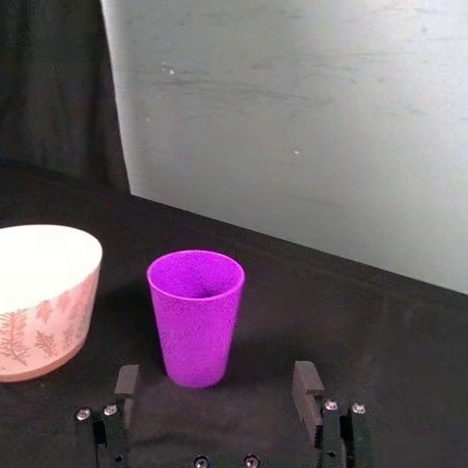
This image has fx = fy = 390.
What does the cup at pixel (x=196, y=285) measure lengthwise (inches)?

approximately 3.9in

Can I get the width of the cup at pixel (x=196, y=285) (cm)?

approximately 5.3cm

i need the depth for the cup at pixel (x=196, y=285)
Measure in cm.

approximately 29.3cm

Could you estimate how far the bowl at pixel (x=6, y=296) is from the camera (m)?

approximately 0.336m

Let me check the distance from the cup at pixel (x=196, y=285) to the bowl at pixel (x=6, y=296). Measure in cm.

approximately 17.3cm

